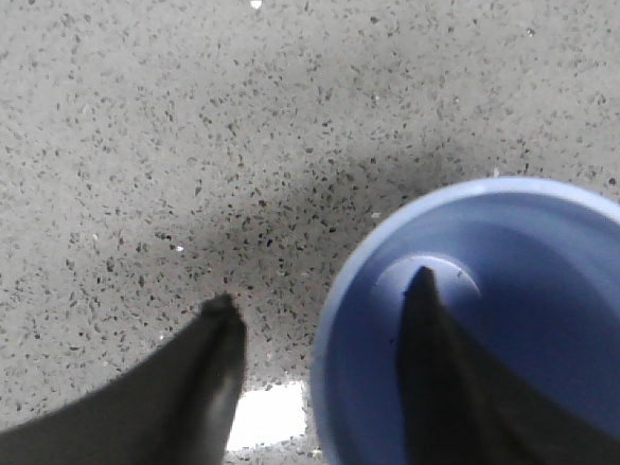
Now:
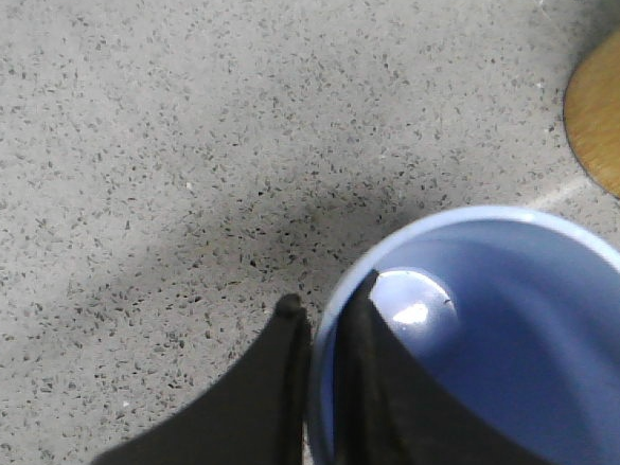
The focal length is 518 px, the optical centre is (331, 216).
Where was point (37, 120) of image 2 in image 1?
out of view
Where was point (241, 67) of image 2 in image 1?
out of view
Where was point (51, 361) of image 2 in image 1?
[602, 153]
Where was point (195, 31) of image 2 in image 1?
out of view
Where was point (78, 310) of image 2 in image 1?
out of view
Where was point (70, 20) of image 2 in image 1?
out of view
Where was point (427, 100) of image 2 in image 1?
out of view
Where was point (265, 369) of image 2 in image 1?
on the gripper
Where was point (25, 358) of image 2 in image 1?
[579, 142]
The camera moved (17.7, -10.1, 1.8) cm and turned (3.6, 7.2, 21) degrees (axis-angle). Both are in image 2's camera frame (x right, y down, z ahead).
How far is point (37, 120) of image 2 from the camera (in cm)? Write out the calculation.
Same point in image 1: out of view, so can't triangulate
Depth by eye: about 22.1 cm
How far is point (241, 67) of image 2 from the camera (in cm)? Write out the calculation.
Same point in image 1: out of view, so can't triangulate
Depth by eye: about 23.0 cm
